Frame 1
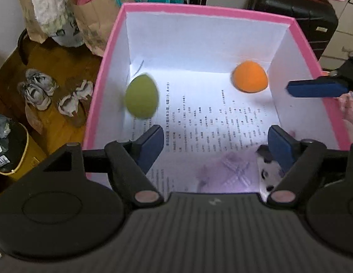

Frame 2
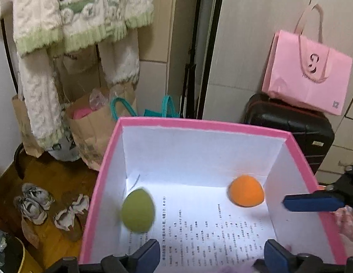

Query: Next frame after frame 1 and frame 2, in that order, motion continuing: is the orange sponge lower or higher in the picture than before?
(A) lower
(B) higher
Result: A
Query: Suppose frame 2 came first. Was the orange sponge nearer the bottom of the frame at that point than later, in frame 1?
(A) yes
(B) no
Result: A
